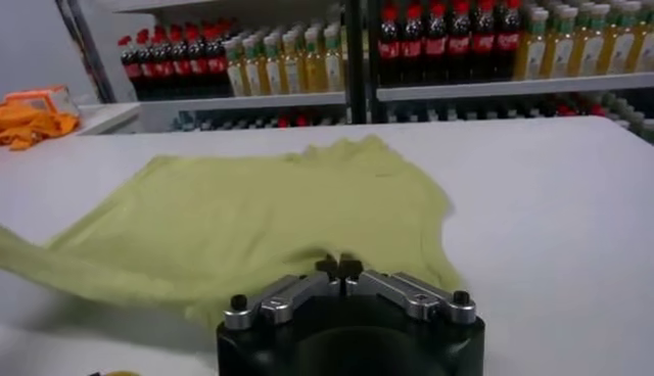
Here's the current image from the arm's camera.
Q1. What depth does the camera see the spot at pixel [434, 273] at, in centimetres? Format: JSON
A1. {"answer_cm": 34.1}

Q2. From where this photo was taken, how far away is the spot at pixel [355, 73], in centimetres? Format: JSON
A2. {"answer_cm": 102.9}

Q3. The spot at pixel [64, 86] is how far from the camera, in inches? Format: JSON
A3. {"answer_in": 38.6}

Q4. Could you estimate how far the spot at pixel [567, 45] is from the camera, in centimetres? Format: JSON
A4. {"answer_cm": 97.9}

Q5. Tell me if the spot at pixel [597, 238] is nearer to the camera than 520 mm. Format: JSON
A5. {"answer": true}

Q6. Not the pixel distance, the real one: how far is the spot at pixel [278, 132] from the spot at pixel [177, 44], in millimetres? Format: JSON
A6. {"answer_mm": 777}

